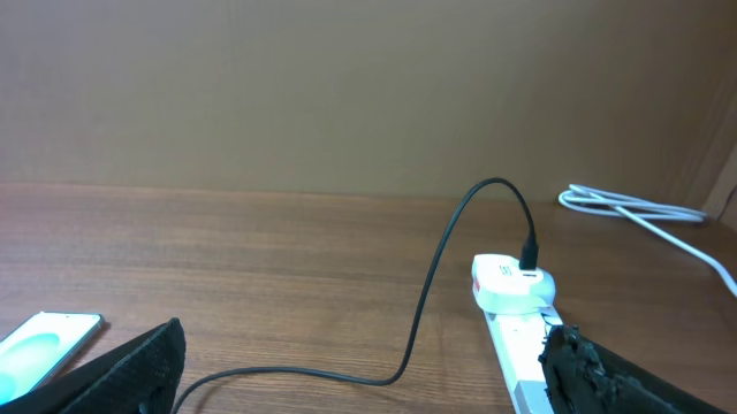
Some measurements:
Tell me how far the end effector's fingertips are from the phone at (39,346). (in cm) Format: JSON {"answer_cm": 36.7}
